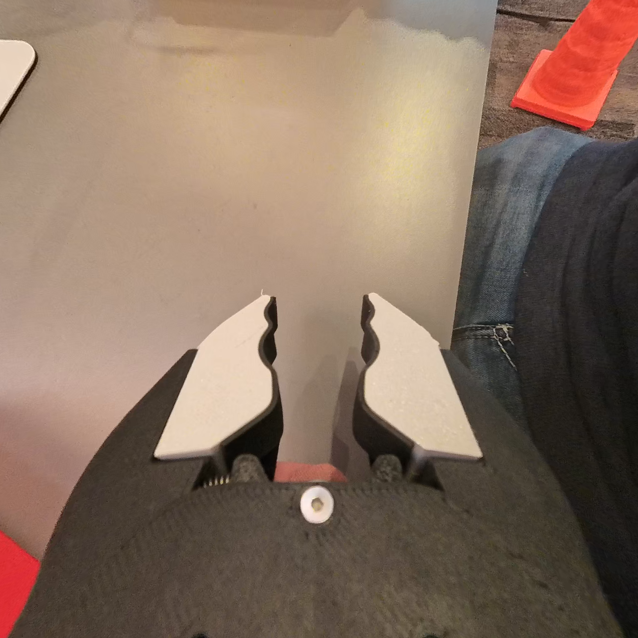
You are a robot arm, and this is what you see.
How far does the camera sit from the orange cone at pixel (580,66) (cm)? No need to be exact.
91 centimetres.
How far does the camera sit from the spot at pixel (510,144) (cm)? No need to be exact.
26 centimetres.
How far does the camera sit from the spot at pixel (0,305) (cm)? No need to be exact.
19 centimetres.
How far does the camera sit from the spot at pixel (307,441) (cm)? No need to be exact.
15 centimetres.
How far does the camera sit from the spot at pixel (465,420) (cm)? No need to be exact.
7 centimetres.
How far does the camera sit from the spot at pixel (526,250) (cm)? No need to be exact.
21 centimetres.
